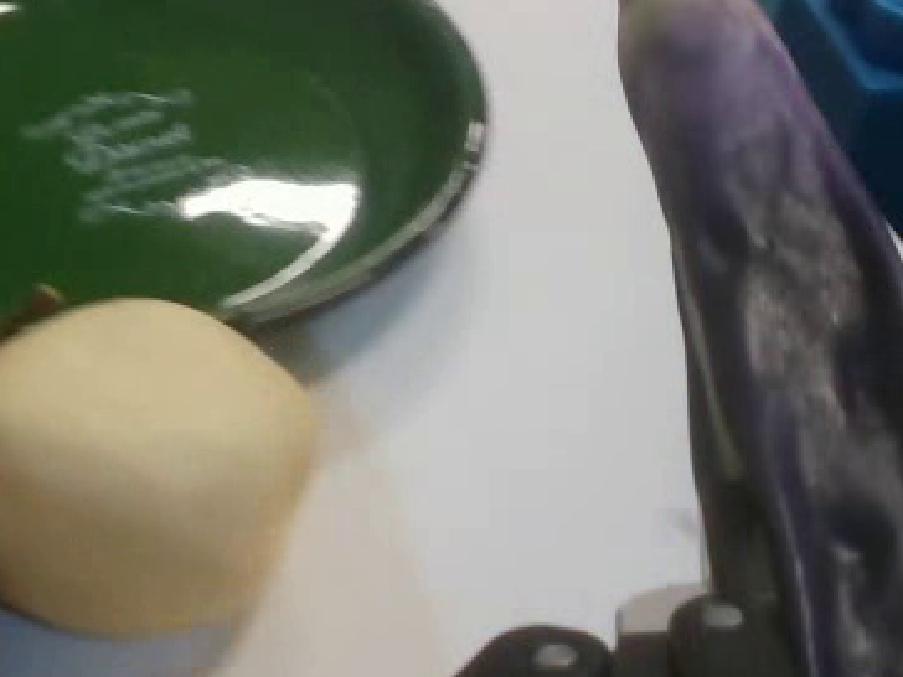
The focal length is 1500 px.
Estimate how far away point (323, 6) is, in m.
0.52
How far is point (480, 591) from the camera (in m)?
0.38
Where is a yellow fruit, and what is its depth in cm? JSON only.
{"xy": [115, 460], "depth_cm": 31.6}
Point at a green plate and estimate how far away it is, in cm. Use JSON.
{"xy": [95, 100], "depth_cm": 48.8}
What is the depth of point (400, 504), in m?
0.39
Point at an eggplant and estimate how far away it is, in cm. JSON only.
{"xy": [802, 360], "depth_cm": 17.8}
